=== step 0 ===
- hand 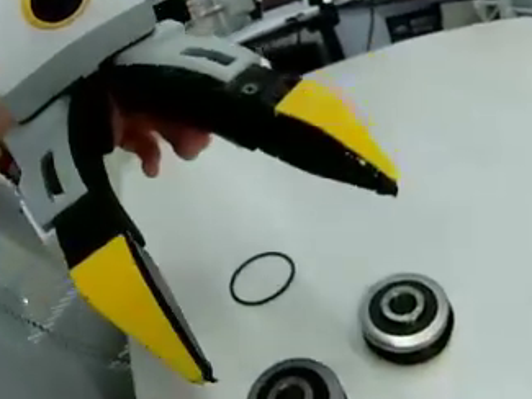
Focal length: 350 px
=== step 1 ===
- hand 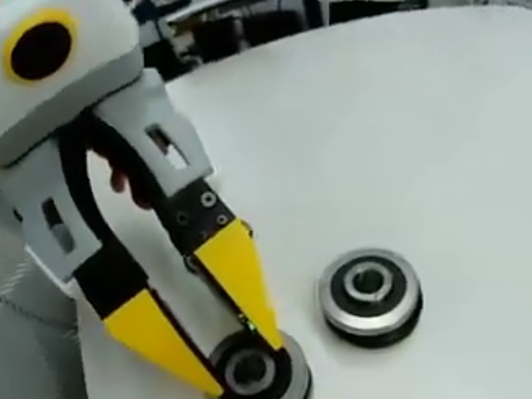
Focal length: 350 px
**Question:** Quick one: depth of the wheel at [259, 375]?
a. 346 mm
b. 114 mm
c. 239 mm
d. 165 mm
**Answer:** b.

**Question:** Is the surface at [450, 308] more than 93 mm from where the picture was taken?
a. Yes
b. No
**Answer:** a.

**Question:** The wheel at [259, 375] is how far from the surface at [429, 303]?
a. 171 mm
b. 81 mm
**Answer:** b.

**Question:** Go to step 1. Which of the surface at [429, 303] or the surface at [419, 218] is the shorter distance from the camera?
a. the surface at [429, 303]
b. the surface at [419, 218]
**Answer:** a.

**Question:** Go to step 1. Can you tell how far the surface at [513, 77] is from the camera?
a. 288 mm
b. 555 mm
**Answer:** a.

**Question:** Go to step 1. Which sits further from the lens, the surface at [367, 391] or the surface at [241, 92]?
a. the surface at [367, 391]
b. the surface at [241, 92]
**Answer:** b.

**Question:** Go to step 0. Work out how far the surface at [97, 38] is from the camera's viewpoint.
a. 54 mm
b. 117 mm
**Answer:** b.

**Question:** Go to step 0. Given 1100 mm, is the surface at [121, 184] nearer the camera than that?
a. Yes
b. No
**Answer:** a.

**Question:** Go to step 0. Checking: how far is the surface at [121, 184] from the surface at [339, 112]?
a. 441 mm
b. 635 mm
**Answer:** a.

